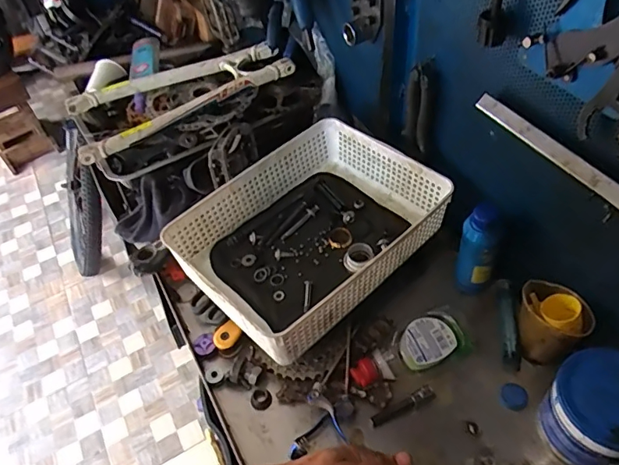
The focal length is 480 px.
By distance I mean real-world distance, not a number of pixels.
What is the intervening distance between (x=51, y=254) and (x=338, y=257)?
1663 millimetres

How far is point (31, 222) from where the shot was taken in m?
2.05

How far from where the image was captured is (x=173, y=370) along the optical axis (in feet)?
5.11

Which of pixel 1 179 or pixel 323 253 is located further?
pixel 1 179

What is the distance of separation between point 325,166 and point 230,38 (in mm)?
330

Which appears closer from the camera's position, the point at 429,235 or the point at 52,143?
the point at 429,235

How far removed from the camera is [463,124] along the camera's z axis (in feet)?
1.99

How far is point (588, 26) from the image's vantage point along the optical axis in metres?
0.40

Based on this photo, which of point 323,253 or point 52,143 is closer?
point 323,253

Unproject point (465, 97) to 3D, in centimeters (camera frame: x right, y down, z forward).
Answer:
(19.2, -16.5, 59.5)

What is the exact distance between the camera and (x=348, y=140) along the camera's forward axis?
75.0 centimetres

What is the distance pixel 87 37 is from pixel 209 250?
0.78 metres

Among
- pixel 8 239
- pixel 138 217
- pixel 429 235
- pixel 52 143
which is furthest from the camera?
pixel 52 143

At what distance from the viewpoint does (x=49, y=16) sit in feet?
4.20

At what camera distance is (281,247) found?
69.5 cm

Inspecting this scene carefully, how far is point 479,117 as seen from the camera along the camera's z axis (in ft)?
1.91

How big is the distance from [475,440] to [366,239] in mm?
287

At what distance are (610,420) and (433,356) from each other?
18.7cm

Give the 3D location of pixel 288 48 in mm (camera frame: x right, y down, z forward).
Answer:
(-36, -324, 853)

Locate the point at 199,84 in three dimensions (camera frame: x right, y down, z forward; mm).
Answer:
(-195, -261, 854)

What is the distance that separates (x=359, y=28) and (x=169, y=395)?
124.2 centimetres

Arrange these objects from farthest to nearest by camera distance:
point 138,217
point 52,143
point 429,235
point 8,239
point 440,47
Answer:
point 52,143 > point 8,239 > point 138,217 > point 429,235 > point 440,47

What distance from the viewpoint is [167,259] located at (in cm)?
73.1
